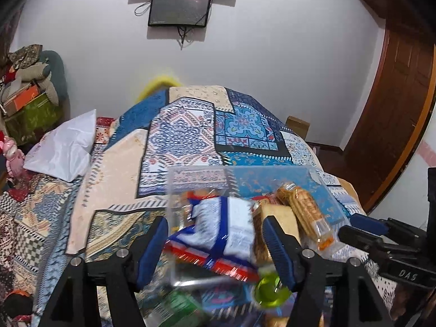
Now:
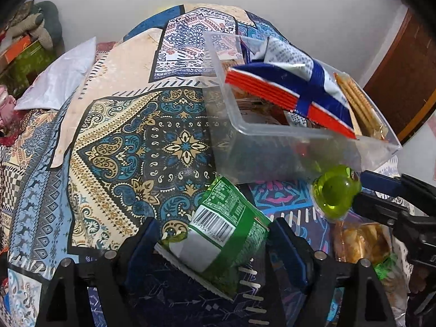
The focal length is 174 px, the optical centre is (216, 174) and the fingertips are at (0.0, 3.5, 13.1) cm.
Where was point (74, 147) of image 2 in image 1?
[86, 254]
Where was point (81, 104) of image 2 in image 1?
[86, 212]
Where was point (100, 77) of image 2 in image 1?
[98, 184]
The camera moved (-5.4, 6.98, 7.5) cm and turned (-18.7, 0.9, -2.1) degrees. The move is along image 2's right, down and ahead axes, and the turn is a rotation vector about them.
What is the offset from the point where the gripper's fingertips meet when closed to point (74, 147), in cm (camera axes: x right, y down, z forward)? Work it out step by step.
Match in image 1: (86, 254)
Lens distortion: too large to triangulate
Depth by eye ≈ 12.3 cm
Right of the camera ≈ -13.5 cm
Down from the camera ≈ -2.5 cm
From the fingertips = (right, down, depth) − fingertips = (-13.5, -2.5, 12.3) − (0.0, 3.5, 13.1) = (-13.5, -6.0, -0.8) cm
Would the fingertips close on that exact spot? no
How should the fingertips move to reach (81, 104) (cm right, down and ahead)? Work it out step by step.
Match in image 1: (86, 212)
Lens distortion: too large to triangulate
Depth by eye ≈ 15.8 cm
Right of the camera ≈ -17.3 cm
Down from the camera ≈ -8.9 cm
From the fingertips = (right, down, depth) − fingertips = (-17.3, -8.9, 15.8) − (0.0, 3.5, 13.1) = (-17.3, -12.4, 2.7) cm
Would the fingertips close on that exact spot? no
